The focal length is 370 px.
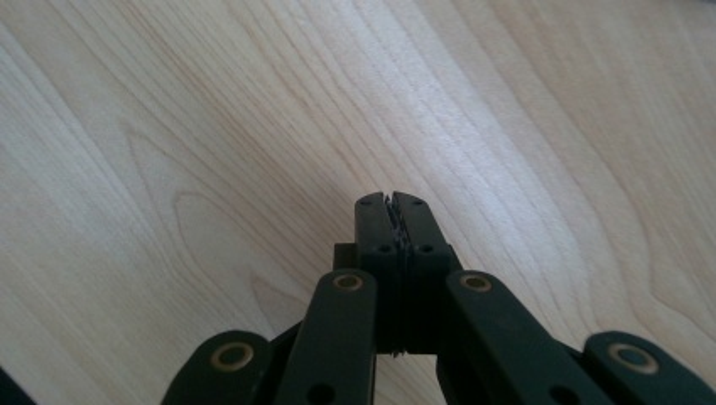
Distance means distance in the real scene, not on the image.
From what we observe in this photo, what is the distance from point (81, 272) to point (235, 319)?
0.200 ft

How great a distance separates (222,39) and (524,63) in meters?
0.11

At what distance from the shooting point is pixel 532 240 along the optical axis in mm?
143

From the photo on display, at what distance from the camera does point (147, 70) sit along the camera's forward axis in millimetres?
131

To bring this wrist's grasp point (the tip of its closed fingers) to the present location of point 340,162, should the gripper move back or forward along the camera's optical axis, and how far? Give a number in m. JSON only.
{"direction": "forward", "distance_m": 0.024}

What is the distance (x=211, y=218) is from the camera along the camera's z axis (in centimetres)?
13.8

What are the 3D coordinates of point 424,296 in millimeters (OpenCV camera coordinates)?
(15, 21, 81)

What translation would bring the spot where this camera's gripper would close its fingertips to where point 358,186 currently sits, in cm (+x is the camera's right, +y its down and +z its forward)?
(-0.8, -1.2, 2.6)

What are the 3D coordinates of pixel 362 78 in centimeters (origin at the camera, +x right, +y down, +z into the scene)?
(0.2, -4.5, 13.3)

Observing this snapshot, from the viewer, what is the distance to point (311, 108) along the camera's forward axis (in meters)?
0.13

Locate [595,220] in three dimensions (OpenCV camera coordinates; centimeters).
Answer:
(9.3, 0.7, 14.2)

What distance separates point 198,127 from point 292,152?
3.6cm

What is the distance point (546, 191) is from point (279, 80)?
0.11 metres

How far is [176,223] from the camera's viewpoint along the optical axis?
13.8 centimetres

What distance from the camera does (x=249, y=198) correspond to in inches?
5.41

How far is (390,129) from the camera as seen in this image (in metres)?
0.14

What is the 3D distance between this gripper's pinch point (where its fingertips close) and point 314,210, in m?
0.04

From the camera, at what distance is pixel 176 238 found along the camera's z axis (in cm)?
13.9

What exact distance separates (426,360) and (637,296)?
3.50 inches

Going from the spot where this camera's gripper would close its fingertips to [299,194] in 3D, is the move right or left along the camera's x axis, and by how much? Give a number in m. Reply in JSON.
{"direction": "left", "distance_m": 0.030}

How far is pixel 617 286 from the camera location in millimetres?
146
